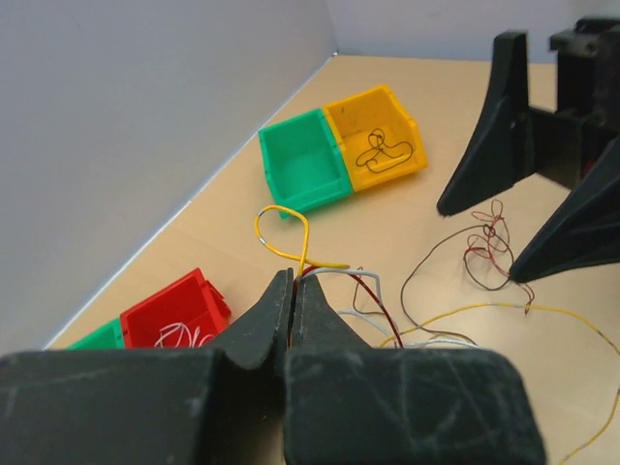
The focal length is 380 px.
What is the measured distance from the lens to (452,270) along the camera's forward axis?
1.587ft

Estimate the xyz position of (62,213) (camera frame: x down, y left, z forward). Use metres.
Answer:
(-0.037, 0.382, 0.572)

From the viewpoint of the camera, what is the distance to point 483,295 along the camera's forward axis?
1.482 ft

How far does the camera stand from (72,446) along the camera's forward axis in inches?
1.16

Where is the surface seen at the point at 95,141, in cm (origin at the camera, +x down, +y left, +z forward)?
(-14.8, 33.6, 58.0)

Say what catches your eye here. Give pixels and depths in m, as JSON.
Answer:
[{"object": "yellow bin", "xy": [373, 145], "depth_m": 0.669}]

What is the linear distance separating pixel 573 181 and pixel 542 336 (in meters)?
0.229

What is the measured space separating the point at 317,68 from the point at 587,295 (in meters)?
0.762

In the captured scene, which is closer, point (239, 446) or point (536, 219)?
point (239, 446)

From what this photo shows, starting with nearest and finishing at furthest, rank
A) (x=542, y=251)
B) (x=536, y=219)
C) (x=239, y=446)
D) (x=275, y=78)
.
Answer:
(x=239, y=446), (x=542, y=251), (x=536, y=219), (x=275, y=78)

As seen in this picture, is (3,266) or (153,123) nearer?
(3,266)

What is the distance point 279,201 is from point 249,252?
95 mm

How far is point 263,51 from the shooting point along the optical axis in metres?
0.787

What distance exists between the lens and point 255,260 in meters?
0.592

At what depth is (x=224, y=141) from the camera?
775mm

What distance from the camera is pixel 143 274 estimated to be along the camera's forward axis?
2.117 ft

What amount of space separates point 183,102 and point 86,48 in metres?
0.171

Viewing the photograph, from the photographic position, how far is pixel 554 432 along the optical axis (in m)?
0.350
